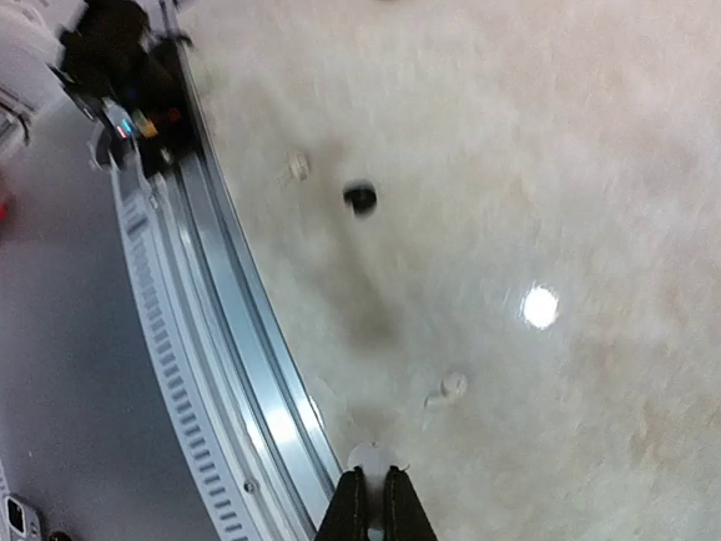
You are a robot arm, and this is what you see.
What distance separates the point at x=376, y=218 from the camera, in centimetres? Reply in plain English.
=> From the viewpoint of this photo, the point at x=376, y=218 is 32.3cm away.
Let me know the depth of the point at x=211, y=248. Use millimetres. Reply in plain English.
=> Relative to the camera, the point at x=211, y=248 sits at a depth of 355mm.
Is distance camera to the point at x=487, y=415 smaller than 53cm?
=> Yep.
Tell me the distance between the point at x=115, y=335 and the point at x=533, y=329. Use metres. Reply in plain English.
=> Going straight from the point at x=115, y=335 to the point at x=533, y=329 covers 0.369m.
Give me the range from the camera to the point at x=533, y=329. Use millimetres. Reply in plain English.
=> The range from the camera to the point at x=533, y=329 is 277mm.
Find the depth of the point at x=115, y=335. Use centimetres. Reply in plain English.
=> In camera coordinates, the point at x=115, y=335 has a depth of 36.4cm.
